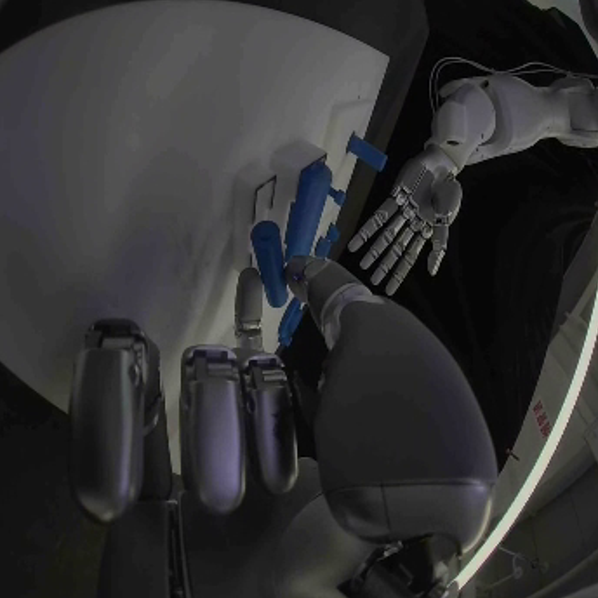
Say which is nearer to the lens: the spot at pixel (157, 167) or the spot at pixel (331, 233).
The spot at pixel (157, 167).

Guess how far the spot at pixel (212, 280) is from the lens.
About 5.4 inches.

What is the direct line distance between the spot at pixel (212, 280) and the spot at pixel (120, 205)?
About 3.0 inches.

depth from camera for the spot at pixel (129, 242)
About 2.8 inches.

I want the one farther from the camera, the spot at pixel (185, 188) or the spot at pixel (120, 205).
The spot at pixel (185, 188).

From the spot at pixel (331, 233), how far is the spot at pixel (185, 188)?
About 10.0 inches.

What distance is the spot at pixel (120, 226) from the camera at?
About 2.6 inches.

